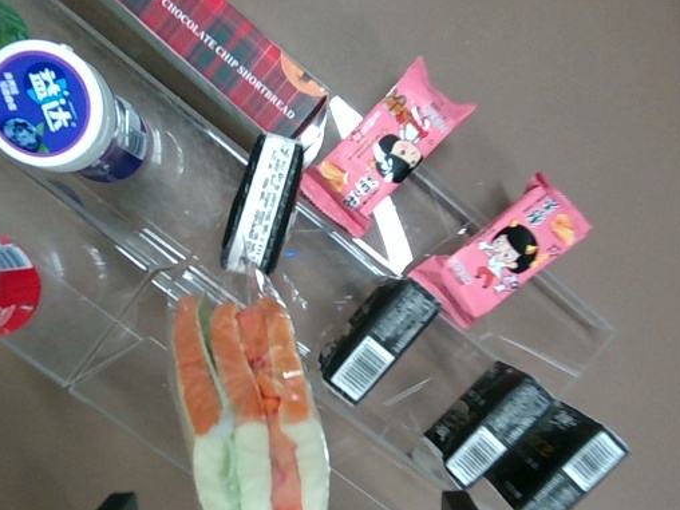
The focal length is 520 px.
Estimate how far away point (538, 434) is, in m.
0.329
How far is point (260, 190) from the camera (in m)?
0.266
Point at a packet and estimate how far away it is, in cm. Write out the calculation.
Pixel: (415, 117)
Edge pixels: (324, 213), (436, 89)
Size in pixels = √((436 - 324)² + (213 - 89)²) = 167 px
Physical size ≈ 11.1 cm
Distance from the camera = focal length · physical size / size in pixels = 520 · 11.1 / 167 = 34.6 cm
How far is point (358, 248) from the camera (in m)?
0.410
